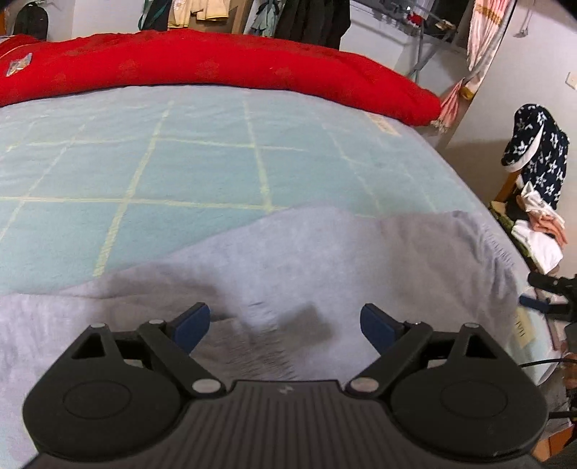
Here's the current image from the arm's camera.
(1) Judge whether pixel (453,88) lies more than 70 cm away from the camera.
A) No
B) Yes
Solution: B) Yes
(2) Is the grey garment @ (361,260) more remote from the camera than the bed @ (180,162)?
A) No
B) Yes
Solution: A) No
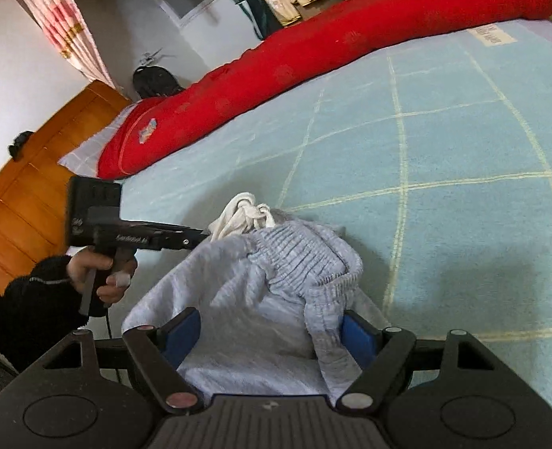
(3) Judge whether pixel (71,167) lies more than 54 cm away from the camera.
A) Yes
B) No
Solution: A) Yes
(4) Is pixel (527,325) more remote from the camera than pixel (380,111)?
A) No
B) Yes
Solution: A) No
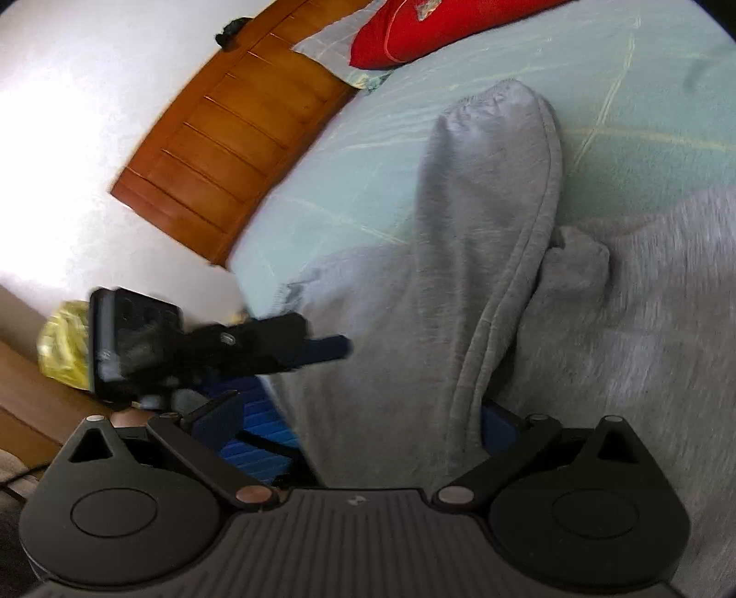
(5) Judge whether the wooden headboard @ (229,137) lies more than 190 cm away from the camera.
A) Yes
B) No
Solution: B) No
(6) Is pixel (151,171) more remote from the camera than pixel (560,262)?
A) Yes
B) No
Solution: A) Yes
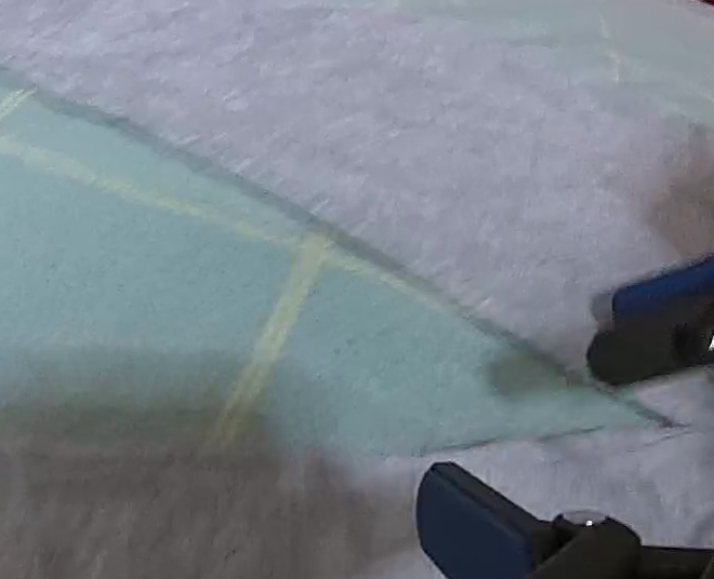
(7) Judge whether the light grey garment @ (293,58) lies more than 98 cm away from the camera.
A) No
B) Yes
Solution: A) No
